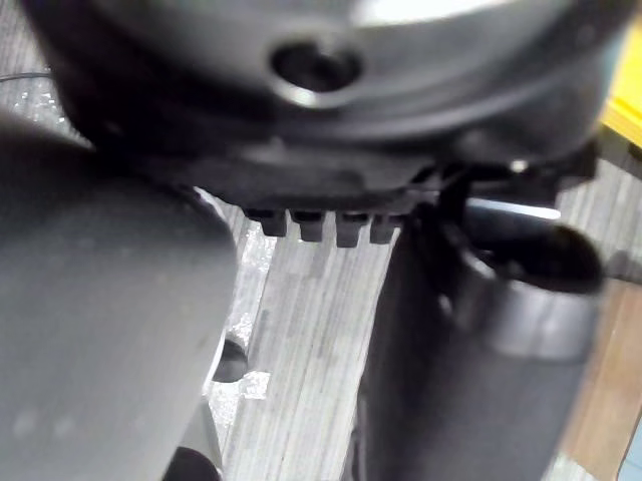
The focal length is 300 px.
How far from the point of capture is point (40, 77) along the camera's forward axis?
474mm

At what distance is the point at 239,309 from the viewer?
2.101 feet

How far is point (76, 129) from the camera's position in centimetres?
6.0

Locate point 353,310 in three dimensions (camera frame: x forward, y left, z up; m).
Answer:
(0.737, -0.049, -0.133)

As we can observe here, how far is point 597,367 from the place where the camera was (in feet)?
2.80

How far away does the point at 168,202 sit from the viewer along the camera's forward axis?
0.08m

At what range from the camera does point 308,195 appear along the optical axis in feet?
0.25

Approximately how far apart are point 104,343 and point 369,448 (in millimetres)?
67

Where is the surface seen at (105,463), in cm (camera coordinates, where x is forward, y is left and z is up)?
(7.1, 5.5, -5.0)

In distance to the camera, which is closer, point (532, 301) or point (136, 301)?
point (532, 301)

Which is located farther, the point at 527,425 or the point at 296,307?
the point at 296,307

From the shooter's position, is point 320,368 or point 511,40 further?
point 320,368

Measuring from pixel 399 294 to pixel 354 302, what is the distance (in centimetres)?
67.6

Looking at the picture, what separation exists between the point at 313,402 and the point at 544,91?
831mm

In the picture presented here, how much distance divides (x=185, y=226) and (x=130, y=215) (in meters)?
0.02

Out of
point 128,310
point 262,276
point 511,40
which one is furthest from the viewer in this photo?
point 262,276

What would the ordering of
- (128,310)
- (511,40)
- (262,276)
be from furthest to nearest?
(262,276) → (128,310) → (511,40)

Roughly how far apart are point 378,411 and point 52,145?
9.1 cm

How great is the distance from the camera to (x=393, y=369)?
2.54 inches

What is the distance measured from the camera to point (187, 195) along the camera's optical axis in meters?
0.09

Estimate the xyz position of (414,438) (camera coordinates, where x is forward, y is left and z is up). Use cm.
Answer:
(6.1, -1.6, -3.7)

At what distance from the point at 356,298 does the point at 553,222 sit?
0.69 m

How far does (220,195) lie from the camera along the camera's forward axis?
0.256 ft
